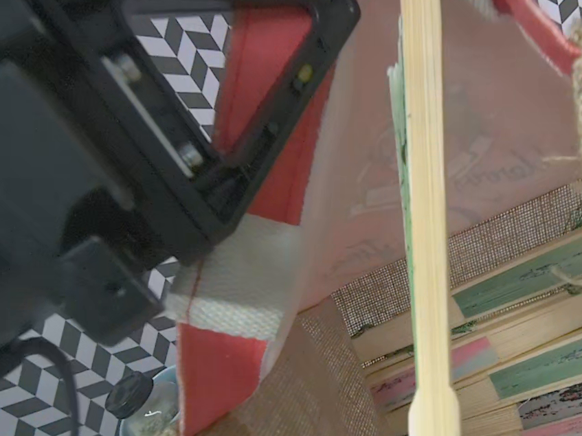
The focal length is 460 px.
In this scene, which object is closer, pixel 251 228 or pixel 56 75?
pixel 56 75

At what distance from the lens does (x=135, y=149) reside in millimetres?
117

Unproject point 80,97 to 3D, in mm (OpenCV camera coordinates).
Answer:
(-41, -22, 112)

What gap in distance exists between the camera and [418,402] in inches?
2.92

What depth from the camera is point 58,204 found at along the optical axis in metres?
0.102

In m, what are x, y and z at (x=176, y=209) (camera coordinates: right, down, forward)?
(-0.025, -0.001, 0.119)

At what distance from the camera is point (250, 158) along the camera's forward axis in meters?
0.133

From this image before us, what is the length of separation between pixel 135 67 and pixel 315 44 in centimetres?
4.9

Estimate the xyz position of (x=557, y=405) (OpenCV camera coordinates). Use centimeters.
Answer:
(17.2, 11.2, 25.9)

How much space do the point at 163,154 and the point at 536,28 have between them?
0.288 ft

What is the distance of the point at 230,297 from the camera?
14.6cm

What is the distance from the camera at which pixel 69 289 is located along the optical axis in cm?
10.5

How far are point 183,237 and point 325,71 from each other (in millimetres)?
62

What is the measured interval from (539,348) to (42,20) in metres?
0.266

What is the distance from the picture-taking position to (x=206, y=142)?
0.127 meters

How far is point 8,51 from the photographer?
102mm

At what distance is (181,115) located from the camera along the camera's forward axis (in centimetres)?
12.5

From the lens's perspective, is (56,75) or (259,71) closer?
(56,75)

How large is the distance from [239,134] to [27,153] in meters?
0.054

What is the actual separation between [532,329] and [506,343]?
1.8 centimetres
